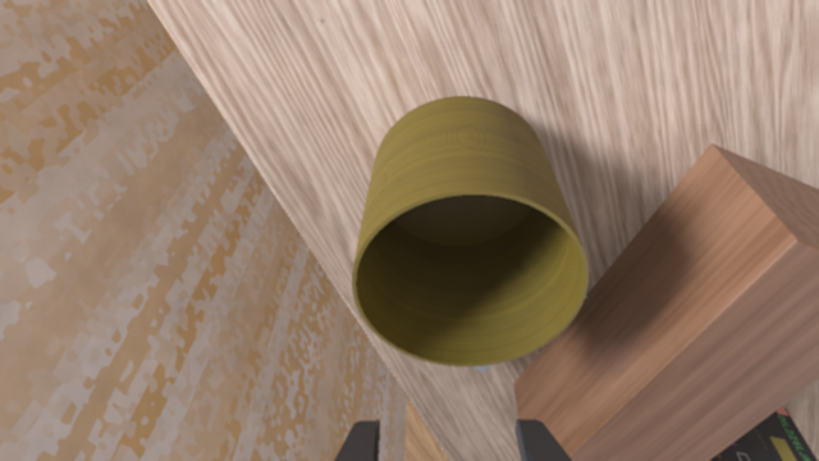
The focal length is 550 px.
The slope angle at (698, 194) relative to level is 90°.
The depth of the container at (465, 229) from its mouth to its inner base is 8.3cm.
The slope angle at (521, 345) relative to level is 89°.
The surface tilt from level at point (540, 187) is 90°.
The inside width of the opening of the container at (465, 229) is 8.9cm.
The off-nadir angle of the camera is 36°.
